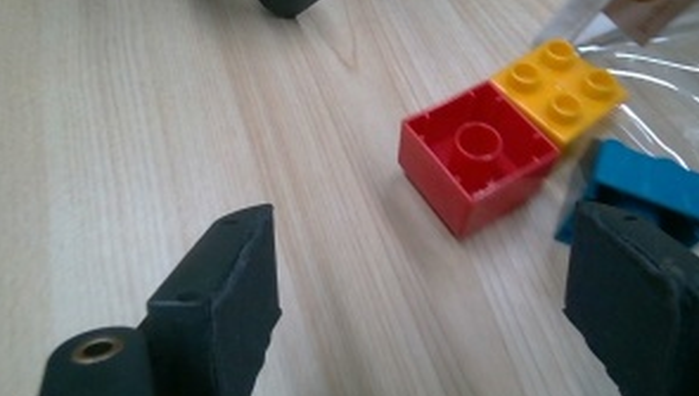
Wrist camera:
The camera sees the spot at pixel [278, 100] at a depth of 6.9 in.
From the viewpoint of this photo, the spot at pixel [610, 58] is 7.2 in away.
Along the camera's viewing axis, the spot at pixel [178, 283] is 2.8 in out.
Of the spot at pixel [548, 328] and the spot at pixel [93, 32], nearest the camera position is the spot at pixel [548, 328].
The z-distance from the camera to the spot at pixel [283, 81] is 7.1 in.
